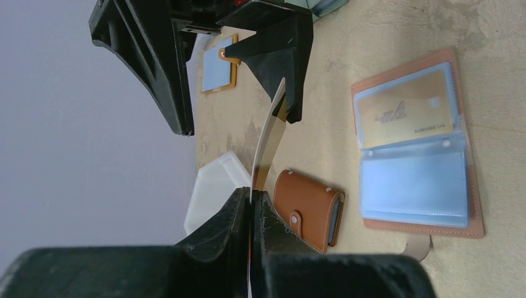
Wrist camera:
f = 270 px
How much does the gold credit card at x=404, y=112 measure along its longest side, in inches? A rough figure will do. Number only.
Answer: 3
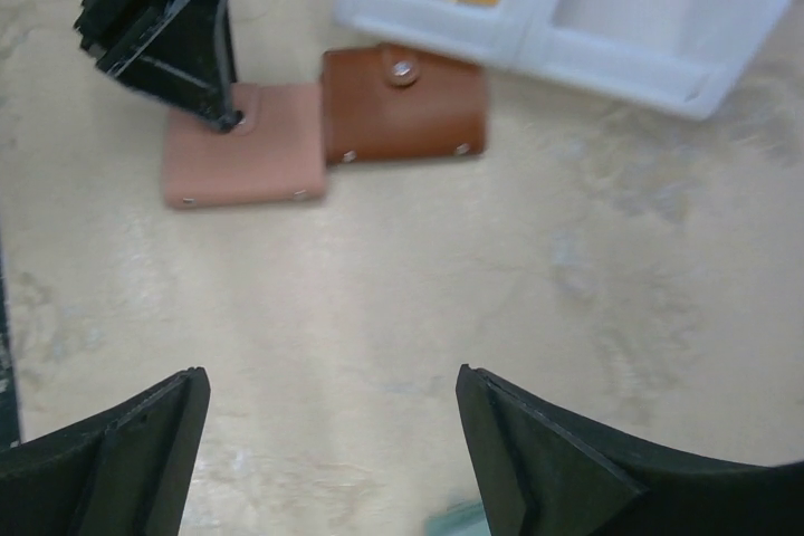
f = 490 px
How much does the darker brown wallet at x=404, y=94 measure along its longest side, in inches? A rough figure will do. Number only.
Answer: 4
